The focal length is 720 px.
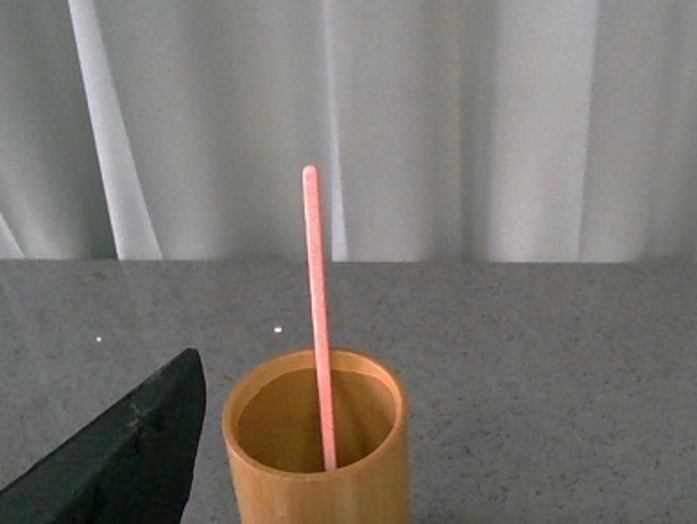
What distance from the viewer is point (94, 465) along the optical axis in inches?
3.12

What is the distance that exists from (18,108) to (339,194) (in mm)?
276

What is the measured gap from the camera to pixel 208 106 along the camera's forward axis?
0.60m

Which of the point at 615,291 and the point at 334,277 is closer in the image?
the point at 615,291

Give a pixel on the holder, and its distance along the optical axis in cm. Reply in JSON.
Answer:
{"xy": [319, 506], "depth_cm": 30.0}

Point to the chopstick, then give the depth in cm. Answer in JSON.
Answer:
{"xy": [319, 311], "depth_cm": 34.9}

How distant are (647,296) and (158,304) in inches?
16.24

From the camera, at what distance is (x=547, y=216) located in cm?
60.9

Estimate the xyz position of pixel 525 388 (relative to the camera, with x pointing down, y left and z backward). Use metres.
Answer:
(0.089, -0.126, -0.503)

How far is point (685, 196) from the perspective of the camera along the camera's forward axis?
60.3 centimetres

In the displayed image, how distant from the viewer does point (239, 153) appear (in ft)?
2.10

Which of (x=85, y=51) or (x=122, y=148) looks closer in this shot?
(x=85, y=51)

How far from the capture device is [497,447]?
463mm

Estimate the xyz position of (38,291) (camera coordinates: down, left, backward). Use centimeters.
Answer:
(2.4, 26.8, -65.6)

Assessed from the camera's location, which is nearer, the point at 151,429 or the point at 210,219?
the point at 151,429

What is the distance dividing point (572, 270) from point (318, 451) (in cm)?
33.4

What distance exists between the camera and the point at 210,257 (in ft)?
2.25

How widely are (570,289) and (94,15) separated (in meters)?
0.43

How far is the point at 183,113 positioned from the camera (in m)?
0.60
